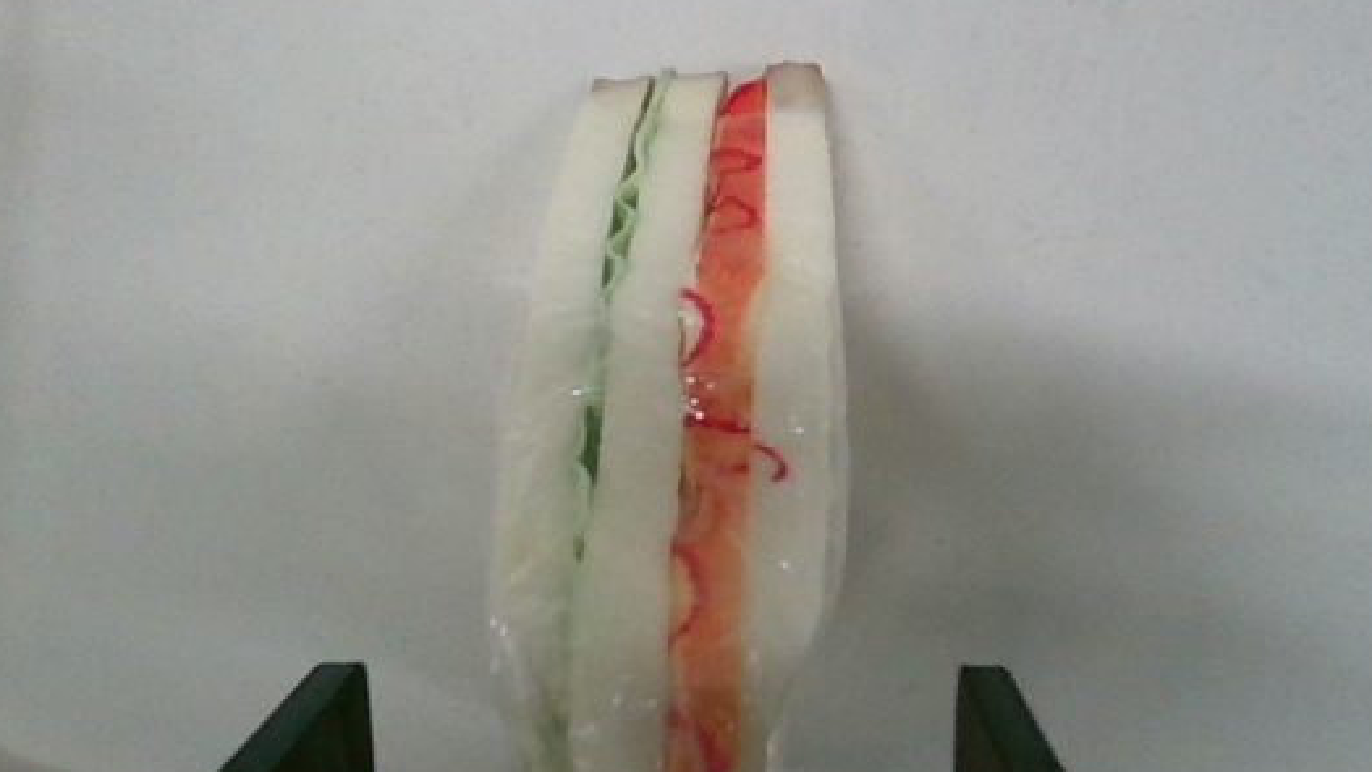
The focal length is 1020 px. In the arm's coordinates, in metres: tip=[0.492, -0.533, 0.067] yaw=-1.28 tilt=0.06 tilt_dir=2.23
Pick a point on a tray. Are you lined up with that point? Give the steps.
Tray: pixel (1213, 239)
Where the gripper would land: (672, 681)
Gap right in the image ~ 0.104 m
Gap up in the image ~ 0.066 m
Image right, in the arm's axes = (cos(yaw), sin(yaw)) = (cos(-1.28), sin(-1.28)) = (0.287, -0.958)
Image up, in the arm's axes = (-sin(yaw), cos(yaw)) = (0.958, 0.287)
Move = gap right * image right + gap up * image up = 0.104 * (0.287, -0.958) + 0.066 * (0.958, 0.287) = (0.093, -0.081) m
New position = tip + move = (0.492, -0.533) + (0.093, -0.081) = (0.585, -0.614) m
Distance to move = sqrt(0.093**2 + (-0.081)**2) = 0.123 m
Lined up (within 0.02 m)? 0.123 >= 0.02, so no
